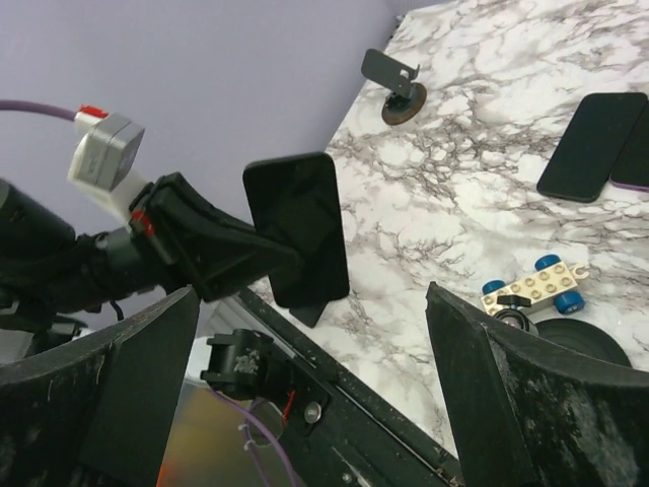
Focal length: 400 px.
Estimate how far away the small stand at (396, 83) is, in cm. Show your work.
Physical span ~ 12.0 cm
Opposite edges: (383, 53), (411, 117)
Apparent span = sqrt((411 - 383)**2 + (117 - 53)**2) = 70 px
Distance = focal length * physical span / apparent span = 400 * 12.0 / 70 = 68.6 cm
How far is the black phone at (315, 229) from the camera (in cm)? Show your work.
Physical span ~ 6.2 cm
Opposite edges: (267, 237), (342, 225)
Apparent span = sqrt((342 - 267)**2 + (237 - 225)**2) = 76 px
Distance = focal length * physical span / apparent span = 400 * 6.2 / 76 = 32.6 cm
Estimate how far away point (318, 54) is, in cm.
83.8
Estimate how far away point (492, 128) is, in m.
0.589
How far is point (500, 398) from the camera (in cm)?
8.7
